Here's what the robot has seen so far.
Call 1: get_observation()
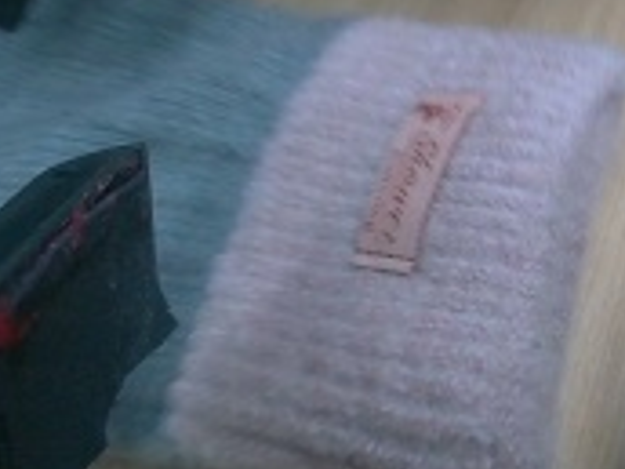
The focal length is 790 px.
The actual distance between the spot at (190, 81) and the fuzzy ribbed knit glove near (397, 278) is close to 7 cm.
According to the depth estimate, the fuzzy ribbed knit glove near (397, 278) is 13 cm from the camera.
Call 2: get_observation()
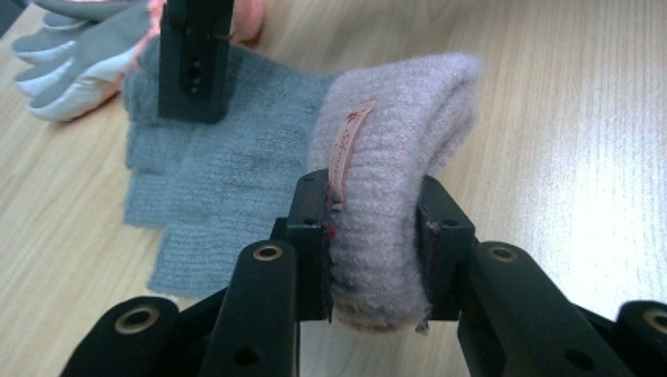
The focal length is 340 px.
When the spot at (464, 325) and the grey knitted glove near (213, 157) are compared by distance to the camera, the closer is the spot at (464, 325).
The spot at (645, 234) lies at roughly 12 cm from the camera.
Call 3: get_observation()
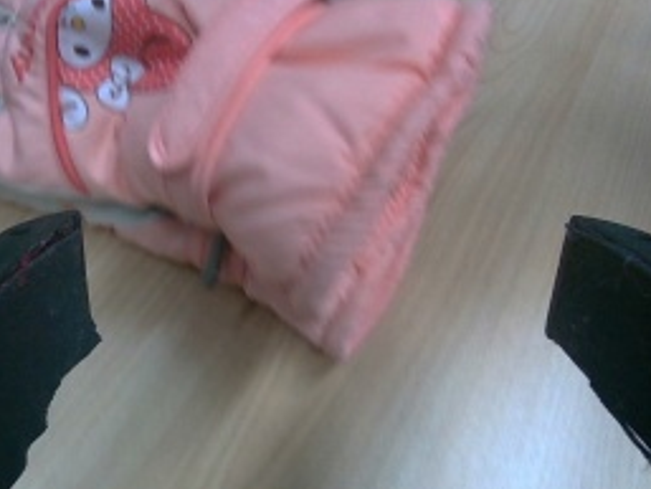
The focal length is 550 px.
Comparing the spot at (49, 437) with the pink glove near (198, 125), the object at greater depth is the spot at (49, 437).
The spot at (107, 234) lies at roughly 21 cm from the camera.
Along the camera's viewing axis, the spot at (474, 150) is 26 cm out.
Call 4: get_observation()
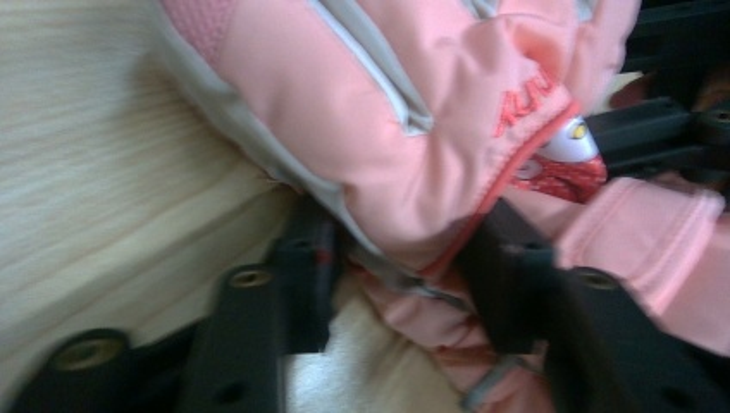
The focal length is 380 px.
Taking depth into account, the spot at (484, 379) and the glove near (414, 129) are 7 cm apart.
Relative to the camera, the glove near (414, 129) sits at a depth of 9 cm.
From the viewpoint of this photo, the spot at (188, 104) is 10 cm away.
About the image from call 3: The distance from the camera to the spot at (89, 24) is 16 cm.
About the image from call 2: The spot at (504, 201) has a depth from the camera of 14 cm.
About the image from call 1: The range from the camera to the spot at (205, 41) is 18 cm.
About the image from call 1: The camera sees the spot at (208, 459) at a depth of 13 cm.
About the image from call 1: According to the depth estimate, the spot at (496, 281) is 13 cm from the camera.
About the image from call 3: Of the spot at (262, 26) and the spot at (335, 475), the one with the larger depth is the spot at (335, 475).
